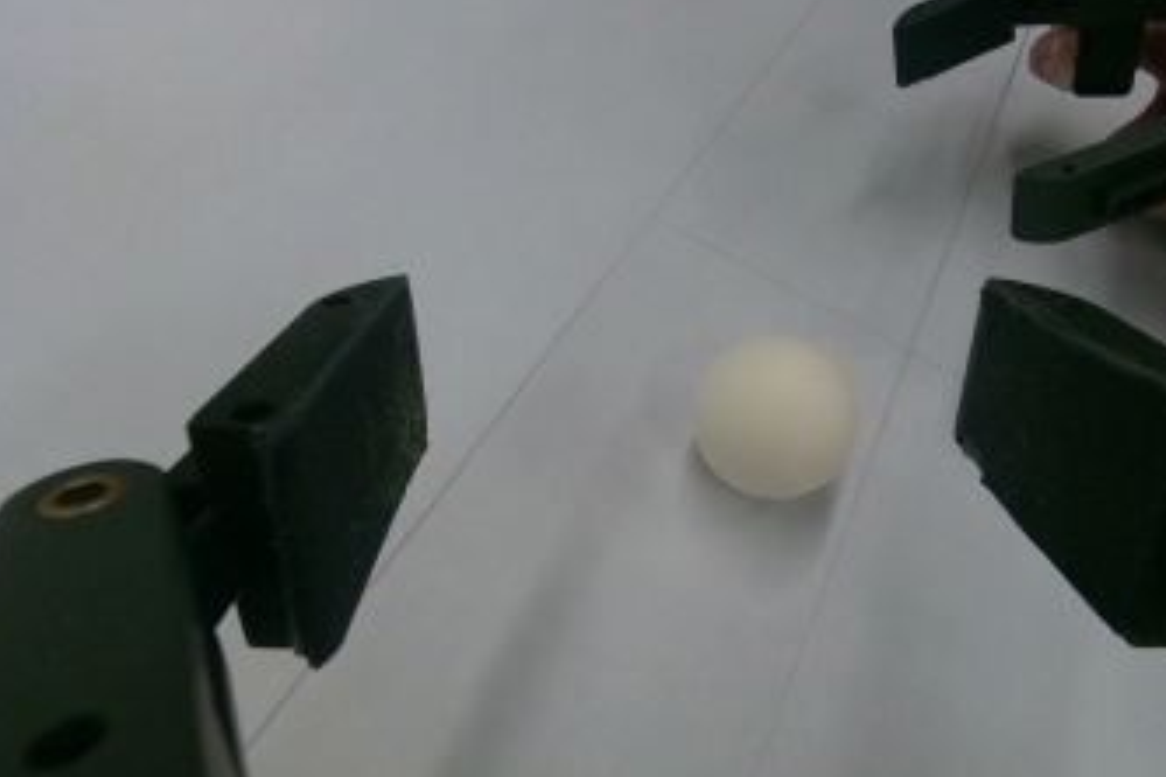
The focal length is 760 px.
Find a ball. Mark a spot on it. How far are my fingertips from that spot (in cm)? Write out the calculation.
Where the fingertips would meet: pixel (677, 358), depth ≈ 10.8 cm
Ball: pixel (779, 414), depth ≈ 17.0 cm
Ahead = object depth - fingertip depth = 17.0 - 10.8 = 6.2 cm
Right of the fingertips ≈ 2.6 cm
Down from the fingertips ≈ 1.0 cm
Straight-line distance = √(ahead² + right² + down²) = √(6.2² + 2.6² + 1.0²) = 6.8 cm
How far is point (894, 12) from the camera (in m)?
0.360
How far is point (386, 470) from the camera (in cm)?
9.7
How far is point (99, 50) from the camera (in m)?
0.237
